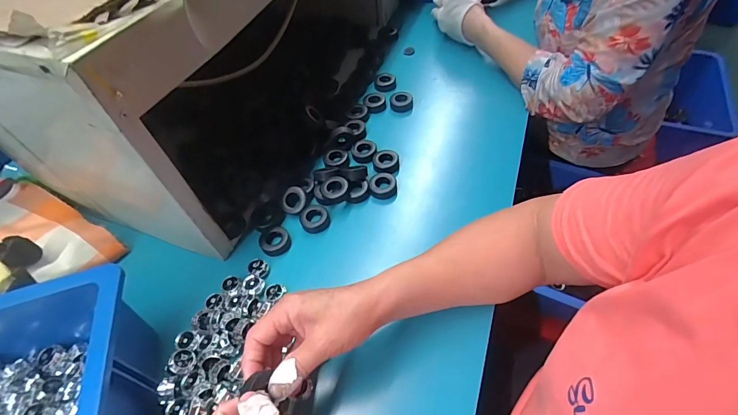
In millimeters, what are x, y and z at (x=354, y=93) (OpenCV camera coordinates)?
(-26, -199, 667)

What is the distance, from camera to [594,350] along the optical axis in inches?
10.76

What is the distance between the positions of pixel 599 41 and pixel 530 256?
35.3 cm

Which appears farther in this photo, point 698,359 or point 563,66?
point 563,66

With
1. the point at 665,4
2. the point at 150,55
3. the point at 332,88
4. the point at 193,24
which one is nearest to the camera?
the point at 150,55

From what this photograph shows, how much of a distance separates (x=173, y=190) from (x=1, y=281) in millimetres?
236

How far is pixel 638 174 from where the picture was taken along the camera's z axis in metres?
0.312

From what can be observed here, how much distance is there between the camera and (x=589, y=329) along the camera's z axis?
0.949 ft

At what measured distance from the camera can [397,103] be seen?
63.4 cm

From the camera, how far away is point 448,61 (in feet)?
2.388

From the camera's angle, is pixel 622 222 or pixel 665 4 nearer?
pixel 622 222

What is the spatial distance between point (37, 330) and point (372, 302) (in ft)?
1.203

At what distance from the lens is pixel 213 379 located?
376mm

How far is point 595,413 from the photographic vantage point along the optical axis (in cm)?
24.5

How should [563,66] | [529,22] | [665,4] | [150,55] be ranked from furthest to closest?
1. [529,22]
2. [563,66]
3. [665,4]
4. [150,55]

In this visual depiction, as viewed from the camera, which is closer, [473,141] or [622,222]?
[622,222]

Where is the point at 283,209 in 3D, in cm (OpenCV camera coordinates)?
(-11.4, 0.2, 51.0)

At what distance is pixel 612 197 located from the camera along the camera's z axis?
308 millimetres

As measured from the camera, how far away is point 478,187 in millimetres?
541

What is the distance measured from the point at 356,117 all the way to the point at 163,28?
12.99 inches

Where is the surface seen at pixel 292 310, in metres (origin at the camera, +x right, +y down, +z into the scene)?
(-0.065, 0.087, 0.323)

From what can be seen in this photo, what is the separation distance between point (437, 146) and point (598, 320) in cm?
35.9

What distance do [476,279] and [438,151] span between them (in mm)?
263
